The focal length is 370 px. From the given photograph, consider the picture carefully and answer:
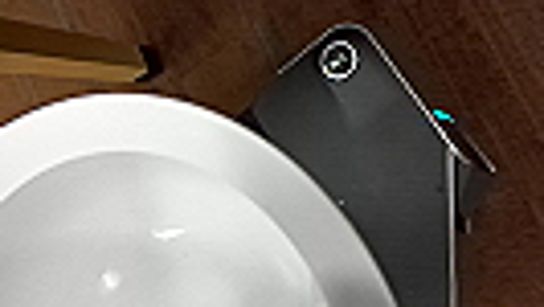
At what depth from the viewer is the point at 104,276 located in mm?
188

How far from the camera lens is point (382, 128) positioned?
1.676 ft

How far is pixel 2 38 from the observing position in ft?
2.351

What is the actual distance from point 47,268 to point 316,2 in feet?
2.586

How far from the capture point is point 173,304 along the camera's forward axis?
18.6 cm

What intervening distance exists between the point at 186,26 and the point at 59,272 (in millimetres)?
922

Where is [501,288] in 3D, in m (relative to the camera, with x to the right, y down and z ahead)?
(0.463, 0.273, 0.719)

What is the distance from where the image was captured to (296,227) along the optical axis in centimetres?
13.8

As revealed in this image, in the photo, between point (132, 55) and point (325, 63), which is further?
point (132, 55)

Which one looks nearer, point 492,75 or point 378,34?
point 378,34

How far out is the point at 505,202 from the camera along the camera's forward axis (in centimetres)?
70.4

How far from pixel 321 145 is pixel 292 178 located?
0.430 meters

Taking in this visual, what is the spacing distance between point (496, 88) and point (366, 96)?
13.49 inches

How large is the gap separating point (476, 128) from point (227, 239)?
2.271 feet

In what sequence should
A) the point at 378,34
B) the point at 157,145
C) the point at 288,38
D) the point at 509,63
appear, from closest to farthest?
the point at 157,145
the point at 378,34
the point at 509,63
the point at 288,38

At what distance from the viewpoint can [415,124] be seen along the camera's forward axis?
1.599ft

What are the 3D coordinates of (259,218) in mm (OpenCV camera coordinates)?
(-5, 29, 162)

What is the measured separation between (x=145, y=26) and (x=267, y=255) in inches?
41.47

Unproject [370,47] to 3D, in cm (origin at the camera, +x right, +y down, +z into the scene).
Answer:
(13.8, -14.9, 51.9)

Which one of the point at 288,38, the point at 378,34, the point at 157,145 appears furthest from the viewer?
the point at 288,38

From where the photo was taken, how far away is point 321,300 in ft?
0.438

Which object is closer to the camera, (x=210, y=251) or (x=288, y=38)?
(x=210, y=251)

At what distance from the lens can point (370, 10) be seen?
78.0cm
